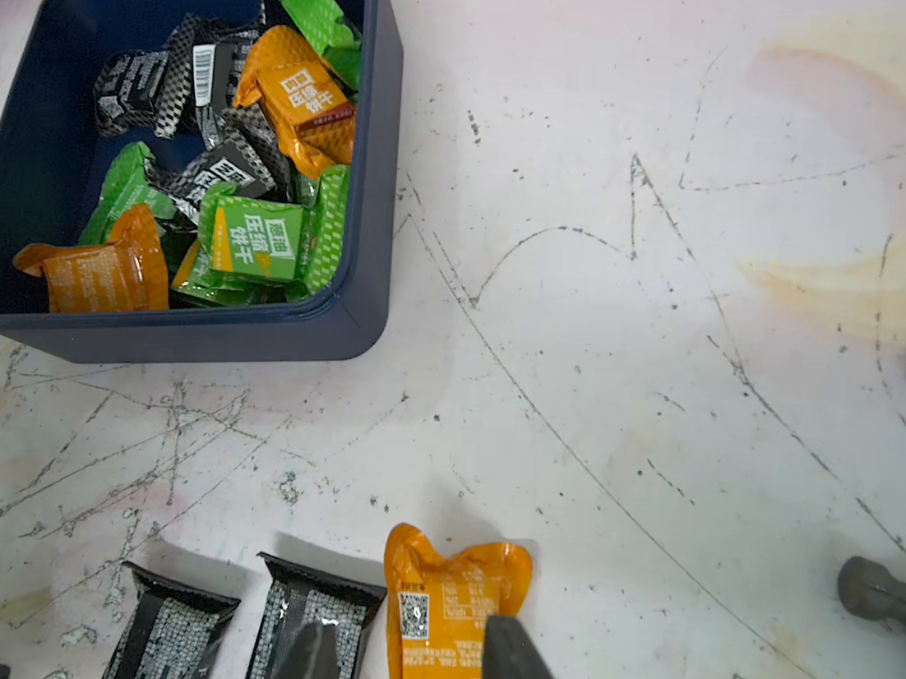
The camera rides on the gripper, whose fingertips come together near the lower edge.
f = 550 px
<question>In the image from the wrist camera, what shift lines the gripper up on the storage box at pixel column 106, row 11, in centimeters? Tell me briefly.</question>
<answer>Just 16.7 centimeters left and 10.2 centimeters up.</answer>
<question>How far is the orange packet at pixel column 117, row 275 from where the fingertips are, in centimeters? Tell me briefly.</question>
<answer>22.7 centimeters.</answer>
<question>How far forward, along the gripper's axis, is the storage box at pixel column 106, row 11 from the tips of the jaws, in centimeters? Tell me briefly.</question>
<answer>The storage box at pixel column 106, row 11: 28.7 centimeters.</answer>
